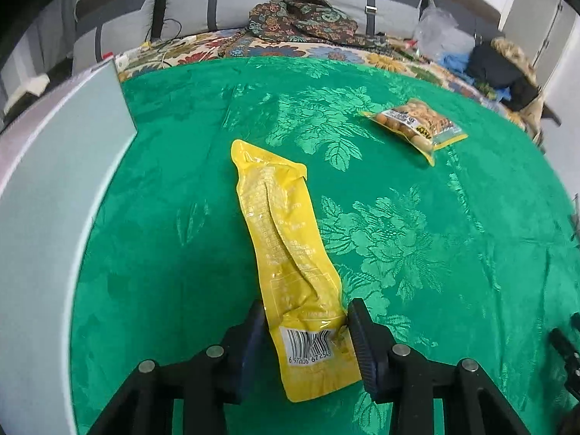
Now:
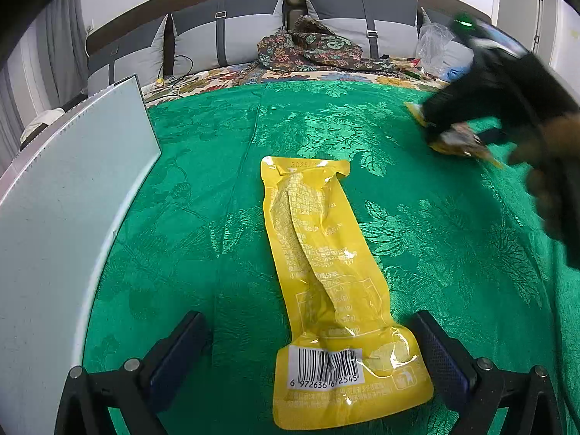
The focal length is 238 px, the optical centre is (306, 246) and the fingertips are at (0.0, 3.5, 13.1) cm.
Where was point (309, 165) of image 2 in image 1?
[273, 160]
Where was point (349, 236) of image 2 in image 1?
[309, 233]
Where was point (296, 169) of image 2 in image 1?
[262, 160]
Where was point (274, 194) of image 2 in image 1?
[243, 180]
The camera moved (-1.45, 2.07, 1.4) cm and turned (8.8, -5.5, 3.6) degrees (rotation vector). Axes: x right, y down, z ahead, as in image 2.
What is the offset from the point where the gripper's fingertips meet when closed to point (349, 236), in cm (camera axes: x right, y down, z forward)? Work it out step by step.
Same point in image 1: (309, 233)
Lens distortion: small
Without the rotation = (309, 233) rotated by (-8.8, 5.5, -3.6) degrees = (332, 269)
Shift in y = 269 - 236 = 33 px
Pixels from centre = 269 - 246 = 23 px
Depth = (focal length × move down - pixels from centre × move ahead) / shift = (238 × 2.07 - 23 × 1.4) / 33 = (492.66 - 32.2) / 33 = 460.46 / 33 = 14.0 cm
Right of the camera = (x - centre x) × depth / focal length = (349 - 306) × 14.0 / 238 = 2.5 cm
Down from the camera = (y - centre y) × depth / focal length = (236 - 246) × 14.0 / 238 = -0.6 cm
From the fingertips = (right, down, depth) - fingertips = (2.5, -0.6, 14.0) - (0.0, 3.5, 13.1) = (2.5, -4.1, 0.9) cm
If I closed now, would that point be between the fingertips? no
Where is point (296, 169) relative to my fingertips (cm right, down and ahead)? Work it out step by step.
Same point in image 1: (262, 160)
Lens distortion: small
Without the rotation = (262, 160) rotated by (-8.8, 5.5, -3.6) degrees = (283, 202)
Shift in y = 202 - 169 = 33 px
Pixels from centre = 202 - 246 = -44 px
Depth = (focal length × move down - pixels from centre × move ahead) / shift = (238 × 2.07 - (-44) × 1.4) / 33 = (492.66 - (-61.6)) / 33 = 554.26 / 33 = 16.8 cm
Right of the camera ≈ -0.7 cm
Down from the camera ≈ -5.6 cm
From the fingertips = (right, down, depth) - fingertips = (-0.7, -5.6, 16.8) - (0.0, 3.5, 13.1) = (-0.7, -9.1, 3.7) cm
If I closed now, would that point be between the fingertips? no
